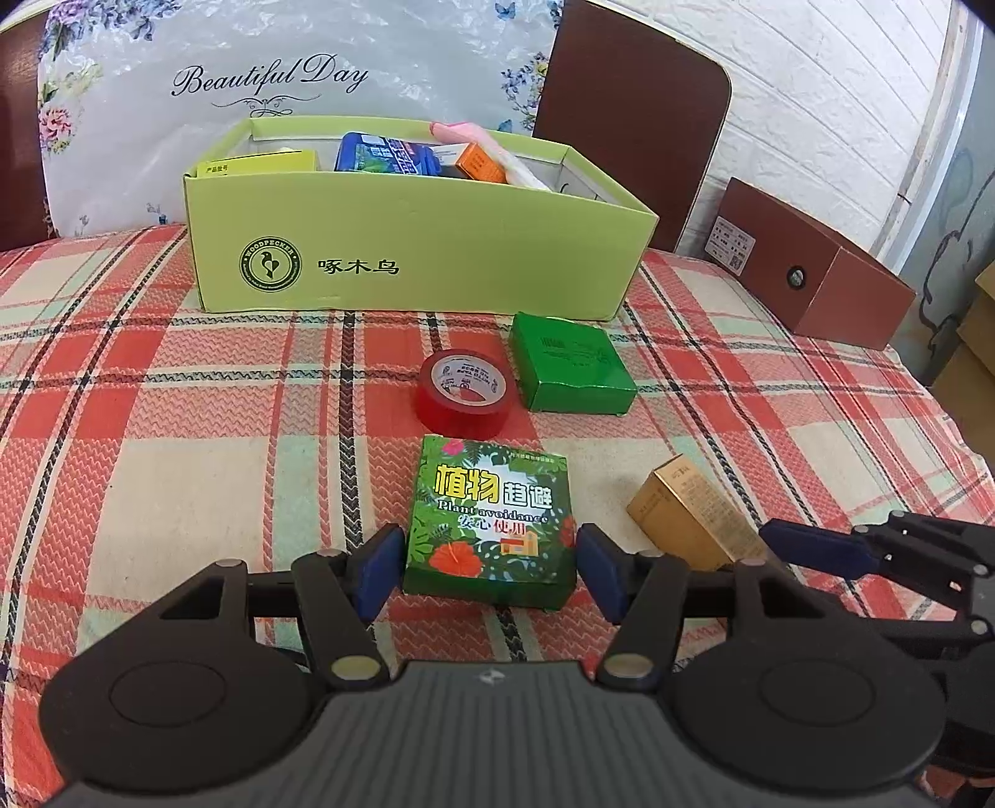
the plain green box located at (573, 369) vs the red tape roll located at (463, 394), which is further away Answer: The plain green box.
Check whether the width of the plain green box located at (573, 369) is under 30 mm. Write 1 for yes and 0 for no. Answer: 0
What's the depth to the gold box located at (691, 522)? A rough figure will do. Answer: 173 mm.
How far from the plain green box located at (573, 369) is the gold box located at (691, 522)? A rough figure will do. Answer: 104 mm.
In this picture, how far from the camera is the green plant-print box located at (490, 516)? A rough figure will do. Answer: 155 mm.
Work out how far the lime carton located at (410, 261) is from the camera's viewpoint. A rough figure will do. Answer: 248 mm.
